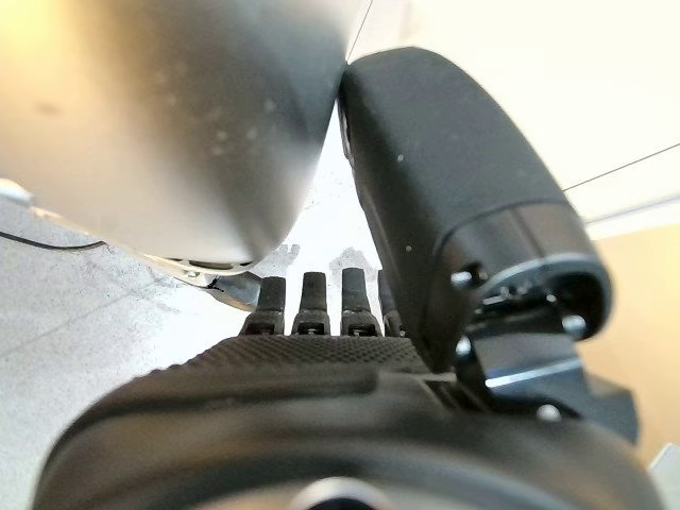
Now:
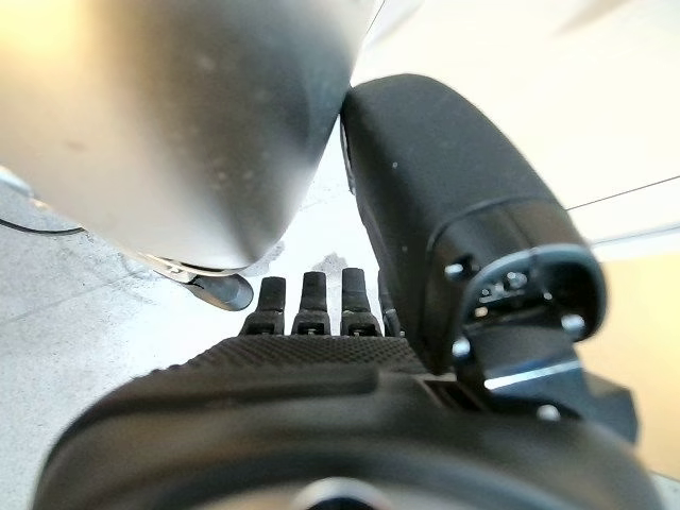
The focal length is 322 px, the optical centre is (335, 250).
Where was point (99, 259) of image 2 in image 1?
[121, 270]
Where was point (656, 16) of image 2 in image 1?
out of view
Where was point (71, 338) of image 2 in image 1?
[101, 348]
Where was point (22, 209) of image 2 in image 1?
[42, 227]
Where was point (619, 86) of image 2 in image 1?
[641, 39]
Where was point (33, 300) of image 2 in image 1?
[62, 314]
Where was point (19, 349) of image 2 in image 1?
[53, 362]
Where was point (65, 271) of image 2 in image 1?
[90, 284]
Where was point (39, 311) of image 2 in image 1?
[69, 325]
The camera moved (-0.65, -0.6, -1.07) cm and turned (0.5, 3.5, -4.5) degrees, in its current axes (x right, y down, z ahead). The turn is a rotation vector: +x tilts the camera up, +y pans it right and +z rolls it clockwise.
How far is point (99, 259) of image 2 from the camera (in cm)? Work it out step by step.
In image 1: (121, 270)
Lens distortion: small
Corrected for the turn = (121, 270) rotated by (-0.5, -3.5, 4.5) degrees = (90, 255)
Disparity in x = 90 - 99 = -9 px, too small to triangulate
Estimated depth ~ 55.4 cm
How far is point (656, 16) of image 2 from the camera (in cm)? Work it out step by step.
In image 1: out of view, so can't triangulate
Estimated depth ~ 27.2 cm
